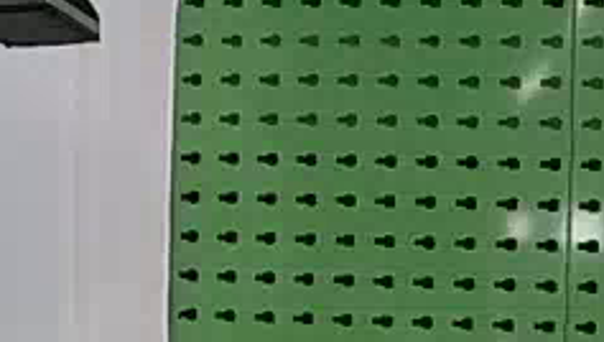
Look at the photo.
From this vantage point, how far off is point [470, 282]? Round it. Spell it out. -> Sixty-six centimetres
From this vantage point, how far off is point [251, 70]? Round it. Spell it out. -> Seventy-one centimetres
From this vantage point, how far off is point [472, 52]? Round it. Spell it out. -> Sixty-seven centimetres
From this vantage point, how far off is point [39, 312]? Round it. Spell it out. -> Seventy centimetres
